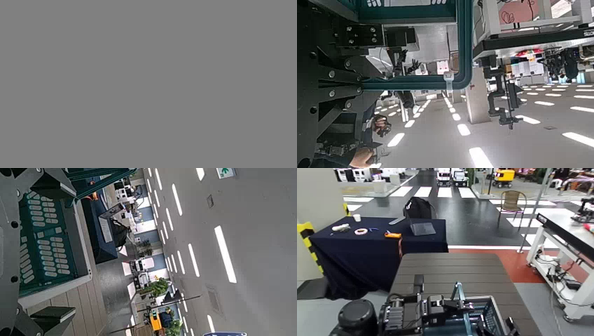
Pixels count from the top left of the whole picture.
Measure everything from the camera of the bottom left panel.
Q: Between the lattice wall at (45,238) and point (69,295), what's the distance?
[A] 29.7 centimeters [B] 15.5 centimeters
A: A
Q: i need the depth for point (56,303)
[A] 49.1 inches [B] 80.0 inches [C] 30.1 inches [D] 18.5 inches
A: D
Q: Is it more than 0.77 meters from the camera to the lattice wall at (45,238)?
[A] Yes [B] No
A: B
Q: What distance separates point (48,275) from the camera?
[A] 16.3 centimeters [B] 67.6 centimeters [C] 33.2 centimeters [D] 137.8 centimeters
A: C
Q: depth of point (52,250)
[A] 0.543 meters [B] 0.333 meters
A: B
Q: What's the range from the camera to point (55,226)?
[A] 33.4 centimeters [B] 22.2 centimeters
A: A
